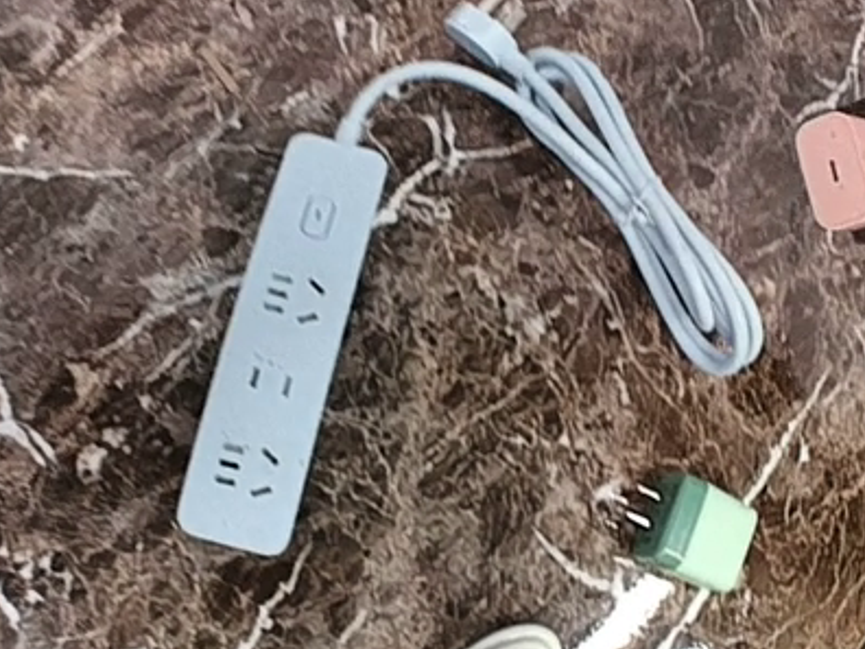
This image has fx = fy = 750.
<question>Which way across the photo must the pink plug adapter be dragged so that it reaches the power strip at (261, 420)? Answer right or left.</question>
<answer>left</answer>
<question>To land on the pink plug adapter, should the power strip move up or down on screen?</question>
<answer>up</answer>
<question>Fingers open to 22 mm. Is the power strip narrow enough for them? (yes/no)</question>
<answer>No.</answer>
